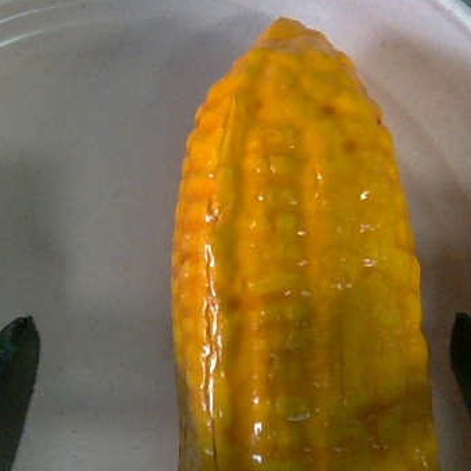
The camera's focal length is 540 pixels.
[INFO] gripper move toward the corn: Right by 0.9 cm; up by 2.0 cm; back by 1.2 cm.
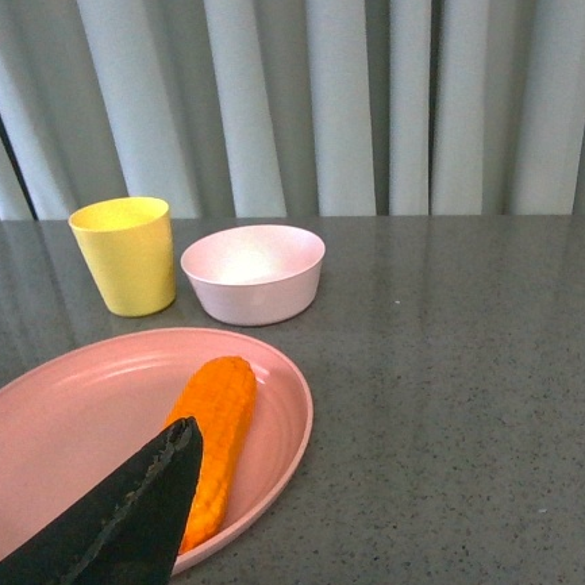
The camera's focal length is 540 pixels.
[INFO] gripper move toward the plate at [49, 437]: Left by 19.5 cm; down by 15.9 cm; forward by 16.3 cm.
